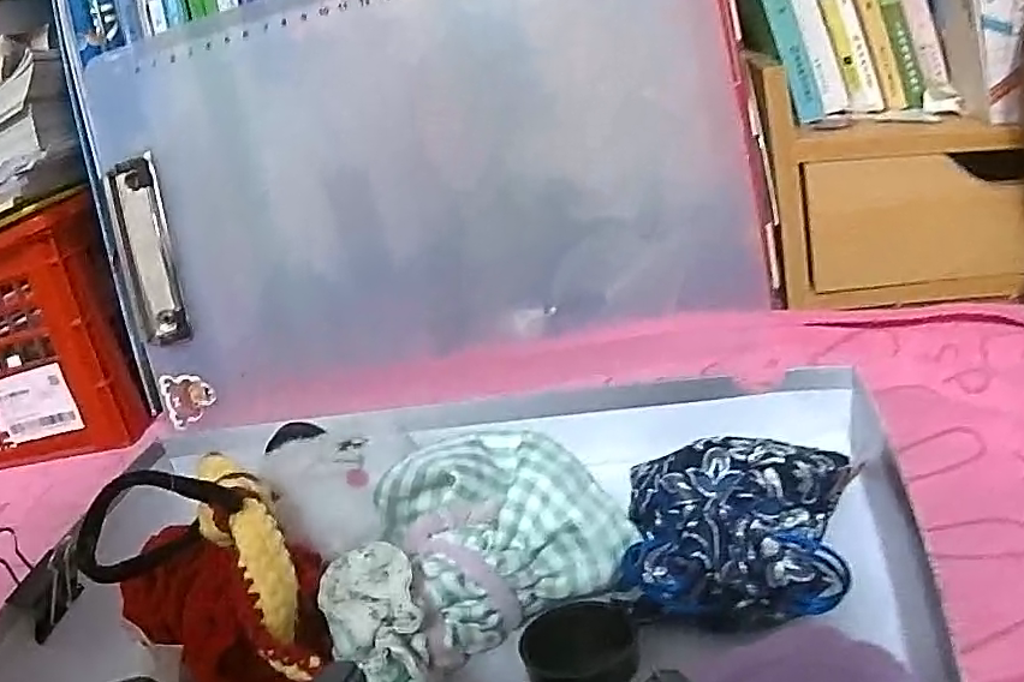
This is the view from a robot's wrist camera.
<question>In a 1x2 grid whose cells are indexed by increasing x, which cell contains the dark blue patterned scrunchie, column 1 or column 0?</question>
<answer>column 1</answer>
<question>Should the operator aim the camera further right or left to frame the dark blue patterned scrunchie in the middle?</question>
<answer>right</answer>
